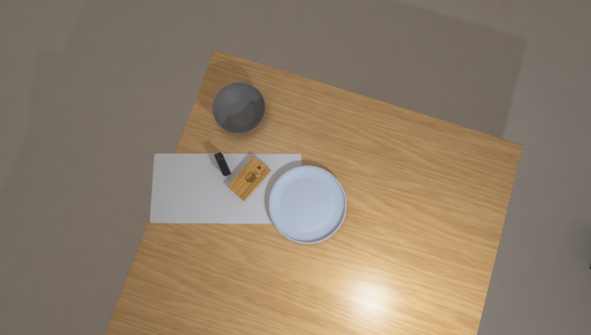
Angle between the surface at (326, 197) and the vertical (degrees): 90
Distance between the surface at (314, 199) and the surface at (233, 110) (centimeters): 38.1
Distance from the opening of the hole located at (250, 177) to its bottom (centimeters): 1.5
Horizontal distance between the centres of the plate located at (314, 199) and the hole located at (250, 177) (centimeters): 19.2
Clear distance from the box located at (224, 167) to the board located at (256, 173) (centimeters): 2.0
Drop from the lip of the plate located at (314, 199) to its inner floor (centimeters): 1.9
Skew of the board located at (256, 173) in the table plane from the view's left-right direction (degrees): 49
